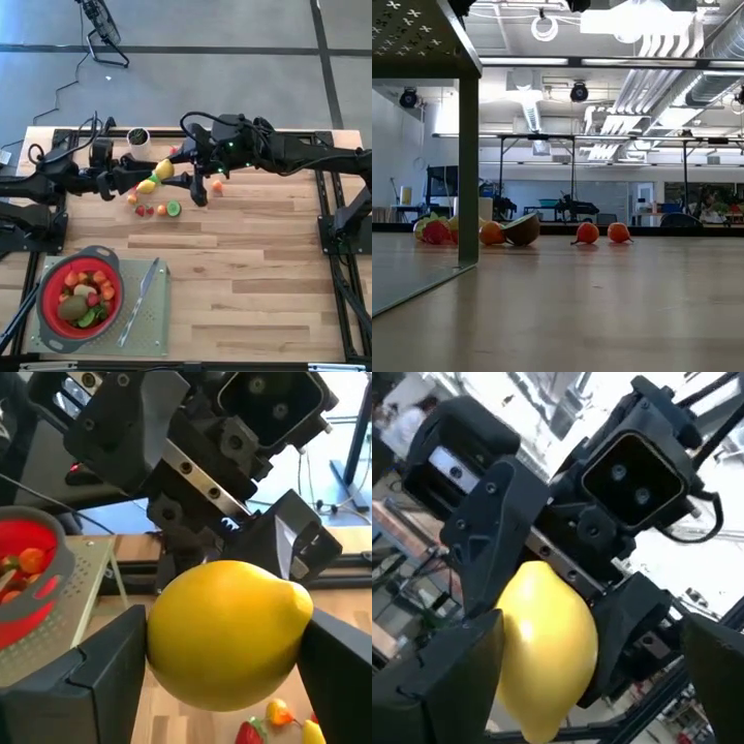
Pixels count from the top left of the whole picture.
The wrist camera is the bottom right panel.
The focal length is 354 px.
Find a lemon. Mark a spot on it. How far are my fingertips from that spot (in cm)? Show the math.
Where the fingertips would meet: at (593, 632), depth ≈ 11.0 cm
Lemon: at (547, 648), depth ≈ 11.4 cm
Forward = object depth - fingertip depth = 11.4 - 11.0 = 0.4 cm
Right of the fingertips ≈ -1.4 cm
Down from the fingertips ≈ 0.6 cm
Distance = √(forward² + right² + down²) = √(0.4² + (-1.4)² + 0.6²) = 1.6 cm
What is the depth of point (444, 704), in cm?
6.5
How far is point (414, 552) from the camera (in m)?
1.55
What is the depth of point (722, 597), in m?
4.08
